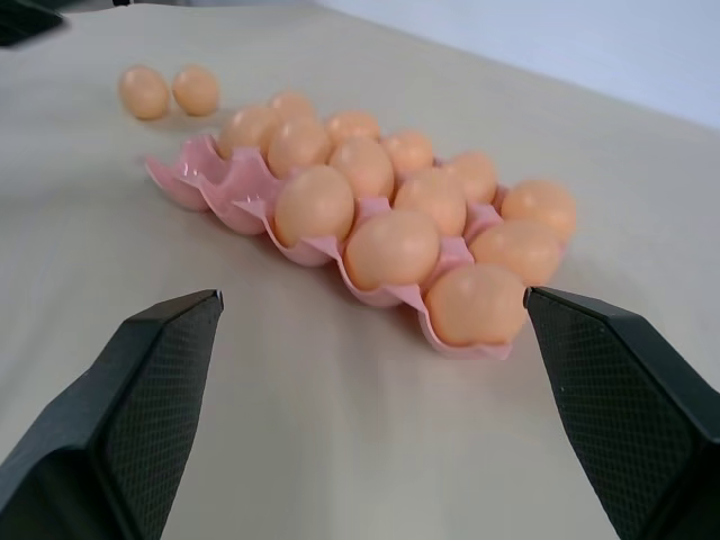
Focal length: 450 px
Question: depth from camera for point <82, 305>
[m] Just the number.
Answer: 0.208

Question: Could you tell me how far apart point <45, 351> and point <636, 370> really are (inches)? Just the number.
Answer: 8.4

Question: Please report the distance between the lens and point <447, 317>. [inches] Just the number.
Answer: 7.4

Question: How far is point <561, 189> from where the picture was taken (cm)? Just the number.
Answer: 25.7

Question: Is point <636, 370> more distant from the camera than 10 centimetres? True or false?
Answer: false

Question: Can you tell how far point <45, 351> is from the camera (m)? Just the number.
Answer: 0.188

